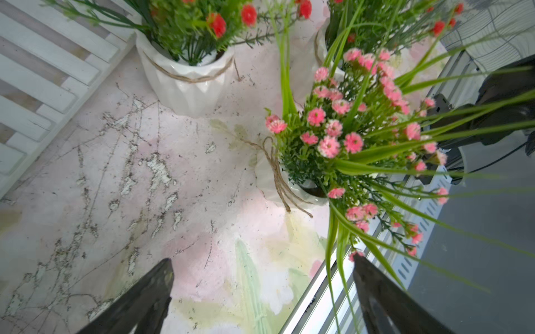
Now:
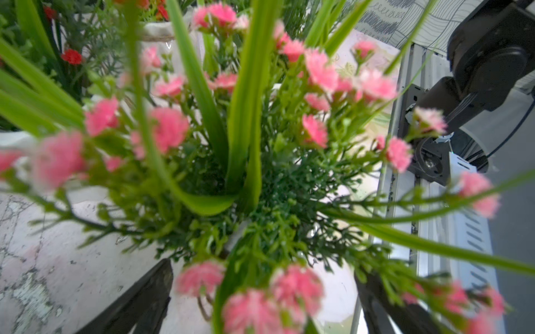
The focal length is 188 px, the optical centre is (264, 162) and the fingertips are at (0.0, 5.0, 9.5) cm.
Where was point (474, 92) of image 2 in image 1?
[481, 128]
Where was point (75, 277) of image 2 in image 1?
[182, 165]
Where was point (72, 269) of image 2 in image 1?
[180, 160]
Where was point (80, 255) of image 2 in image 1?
[184, 152]
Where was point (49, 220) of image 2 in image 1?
[162, 122]
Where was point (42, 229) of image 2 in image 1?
[158, 127]
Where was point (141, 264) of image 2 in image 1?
[221, 171]
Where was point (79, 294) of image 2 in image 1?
[185, 177]
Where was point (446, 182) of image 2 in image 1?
[427, 183]
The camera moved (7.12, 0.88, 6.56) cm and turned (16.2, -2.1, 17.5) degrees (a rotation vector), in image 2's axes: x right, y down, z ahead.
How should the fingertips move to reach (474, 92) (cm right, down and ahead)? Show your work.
Same point in image 1: (481, 128)
Lens distortion: small, but non-square pixels can throw off triangulation
Estimated depth ≈ 19.4 cm
Right of the camera ≈ 21.9 cm
Down from the camera ≈ -6.8 cm
Offset = (right, down, depth) − fingertips = (21.9, -6.8, 19.4) − (0.0, 5.0, 9.5) = (21.9, -11.8, 9.9) cm
Would the fingertips close on that exact spot? no
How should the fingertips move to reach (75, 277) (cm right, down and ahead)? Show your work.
Same point in image 1: (182, 165)
Lens distortion: small
Without the rotation = (182, 165) rotated by (-16.2, 2.1, -17.5) degrees = (198, 244)
Parallax in x = 198 − 75 = 123 px
Pixels from centre = 198 − 264 = -66 px
Depth = (focal length × move right − pixels from centre × move ahead) ÷ parallax = (188 × 7.12 − (-66) × 6.56) ÷ 123 = (1338.56 − (-432.96)) ÷ 123 = 1771.52 ÷ 123 = 14.4 cm
Right of the camera ≈ -14.5 cm
Down from the camera ≈ 8.3 cm
Offset = (right, down, depth) − fingertips = (-14.5, 8.3, 14.4) − (0.0, 5.0, 9.5) = (-14.5, 3.3, 4.9) cm
Would the fingertips close on that exact spot? no
